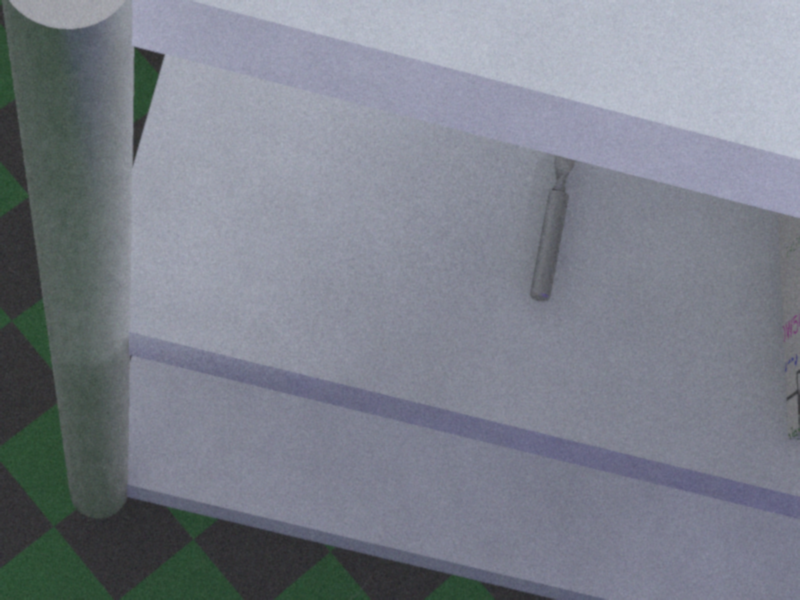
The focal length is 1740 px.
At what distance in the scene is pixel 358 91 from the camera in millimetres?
248

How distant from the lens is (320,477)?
0.536m

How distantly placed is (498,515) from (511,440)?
14.8 centimetres

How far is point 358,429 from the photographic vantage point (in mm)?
542

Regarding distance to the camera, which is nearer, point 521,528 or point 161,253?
point 161,253

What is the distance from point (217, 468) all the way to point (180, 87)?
0.546 ft

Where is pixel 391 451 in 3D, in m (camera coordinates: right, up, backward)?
(-0.003, -0.047, -0.542)

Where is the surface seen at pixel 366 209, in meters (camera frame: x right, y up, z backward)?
(-0.008, 0.021, -0.396)

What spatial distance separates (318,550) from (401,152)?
185mm

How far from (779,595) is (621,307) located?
7.33 inches

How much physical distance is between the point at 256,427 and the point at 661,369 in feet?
0.583

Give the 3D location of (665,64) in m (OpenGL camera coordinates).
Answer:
(0.037, 0.032, -0.241)

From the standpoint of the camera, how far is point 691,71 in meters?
0.241

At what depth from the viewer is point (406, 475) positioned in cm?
54.0

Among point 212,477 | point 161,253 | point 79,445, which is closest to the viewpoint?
point 161,253

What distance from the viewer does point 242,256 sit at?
0.388 metres

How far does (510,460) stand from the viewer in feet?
1.793

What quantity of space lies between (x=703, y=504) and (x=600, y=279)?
174 millimetres

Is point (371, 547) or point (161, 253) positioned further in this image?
point (371, 547)

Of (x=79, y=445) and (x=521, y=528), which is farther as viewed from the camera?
(x=521, y=528)

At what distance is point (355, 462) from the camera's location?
53.9 cm

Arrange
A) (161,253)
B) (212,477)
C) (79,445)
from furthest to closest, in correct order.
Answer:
(212,477)
(79,445)
(161,253)

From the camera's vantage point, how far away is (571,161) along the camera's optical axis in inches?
15.90
